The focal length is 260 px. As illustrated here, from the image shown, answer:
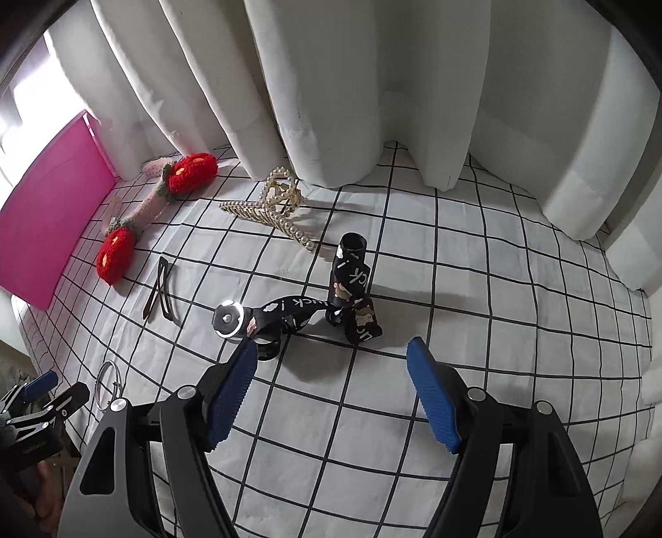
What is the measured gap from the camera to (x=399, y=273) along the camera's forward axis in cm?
18.7

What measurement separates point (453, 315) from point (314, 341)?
0.327 feet

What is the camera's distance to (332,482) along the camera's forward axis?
123mm

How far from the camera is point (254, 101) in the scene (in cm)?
19.1

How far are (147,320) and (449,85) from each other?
1.071 ft

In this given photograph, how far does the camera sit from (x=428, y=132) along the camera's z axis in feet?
0.621

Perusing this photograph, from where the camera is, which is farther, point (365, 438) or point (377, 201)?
point (377, 201)

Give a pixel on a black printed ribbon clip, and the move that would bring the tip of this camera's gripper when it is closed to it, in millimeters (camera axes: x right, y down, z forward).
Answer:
(314, 308), offset (-12, -19, 32)

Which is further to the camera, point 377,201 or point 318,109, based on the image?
point 377,201

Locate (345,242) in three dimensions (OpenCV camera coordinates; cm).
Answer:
(0.8, -2.2, 14.5)

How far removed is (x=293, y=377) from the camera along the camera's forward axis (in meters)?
0.159

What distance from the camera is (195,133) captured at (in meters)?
0.256

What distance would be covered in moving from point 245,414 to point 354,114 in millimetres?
241

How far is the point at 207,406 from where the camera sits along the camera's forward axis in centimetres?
6.2

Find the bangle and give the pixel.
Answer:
[108,382]

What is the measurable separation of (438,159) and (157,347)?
299 mm

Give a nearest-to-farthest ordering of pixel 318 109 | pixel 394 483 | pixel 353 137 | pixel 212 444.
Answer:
pixel 212 444
pixel 394 483
pixel 318 109
pixel 353 137

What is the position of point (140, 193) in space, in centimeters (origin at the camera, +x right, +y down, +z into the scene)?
(-30.4, -14.0, 30.1)

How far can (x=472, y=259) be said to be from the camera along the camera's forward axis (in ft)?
0.609
